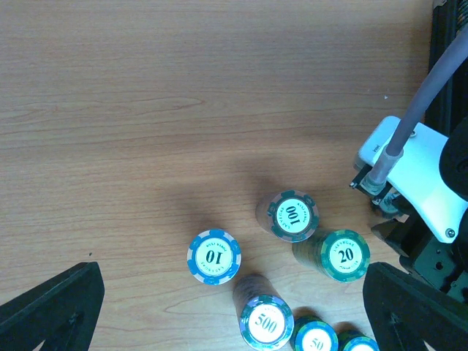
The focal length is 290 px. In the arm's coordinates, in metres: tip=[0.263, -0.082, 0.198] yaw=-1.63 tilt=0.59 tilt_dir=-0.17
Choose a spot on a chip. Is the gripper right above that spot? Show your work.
Chip: at (213, 255)
Where the gripper would land: (221, 248)
Error right in the picture ≈ -0.006 m
Error up in the picture ≈ -0.004 m
Picture right, in the arm's axes = (cos(yaw), sin(yaw)) = (cos(-1.63), sin(-1.63)) = (-0.059, -0.998)
Picture up, in the arm's axes = (-sin(yaw), cos(yaw)) = (0.998, -0.059)
Move = error right * picture right + error up * picture up = -0.006 * (-0.059, -0.998) + (-0.004) * (0.998, -0.059) = (-0.004, 0.006) m
Goal = tip + move = (0.263, -0.082) + (-0.004, 0.006) = (0.259, -0.076) m
Length of the move = sqrt((-0.004)^2 + 0.006^2) = 0.007 m
Lined up (within 0.02 m)? 0.007 < 0.02, so yes
